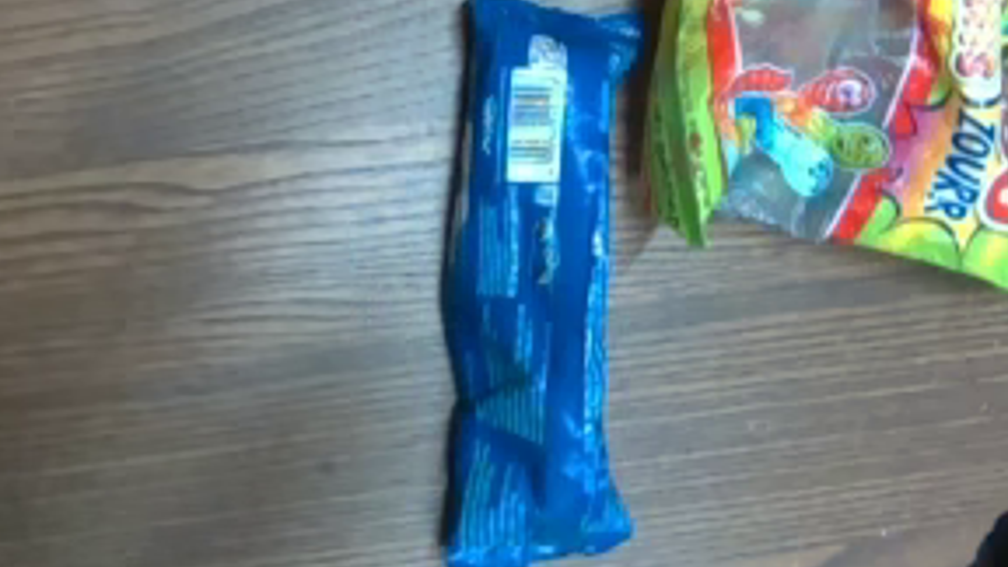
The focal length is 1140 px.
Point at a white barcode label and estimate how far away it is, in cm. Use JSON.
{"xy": [533, 82], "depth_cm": 36.3}
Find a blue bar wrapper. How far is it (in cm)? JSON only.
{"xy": [533, 505], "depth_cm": 35.4}
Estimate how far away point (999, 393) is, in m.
0.396
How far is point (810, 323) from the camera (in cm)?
39.3
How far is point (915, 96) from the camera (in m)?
0.366
